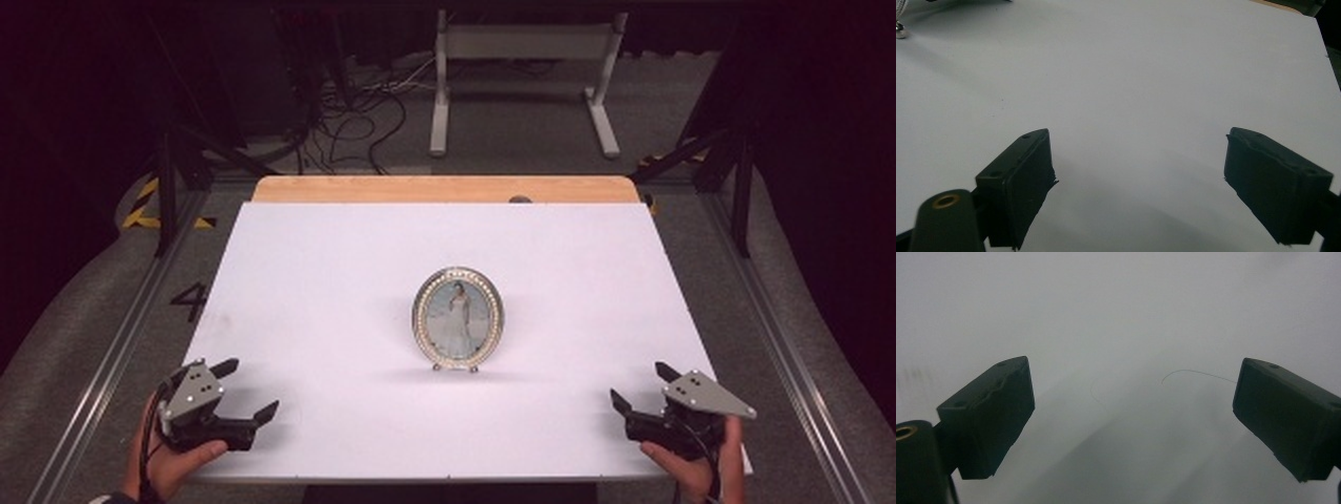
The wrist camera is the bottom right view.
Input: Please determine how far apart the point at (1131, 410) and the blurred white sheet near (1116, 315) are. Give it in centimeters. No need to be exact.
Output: 8 centimeters
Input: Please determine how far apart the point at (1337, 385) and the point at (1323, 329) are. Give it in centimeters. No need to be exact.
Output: 4 centimeters
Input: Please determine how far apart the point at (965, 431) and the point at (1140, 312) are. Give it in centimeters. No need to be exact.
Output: 14 centimeters
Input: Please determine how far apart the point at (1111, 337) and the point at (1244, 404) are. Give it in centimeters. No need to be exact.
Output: 10 centimeters
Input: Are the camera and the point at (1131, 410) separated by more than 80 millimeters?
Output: Yes
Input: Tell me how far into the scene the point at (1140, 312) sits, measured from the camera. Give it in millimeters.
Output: 170 millimeters
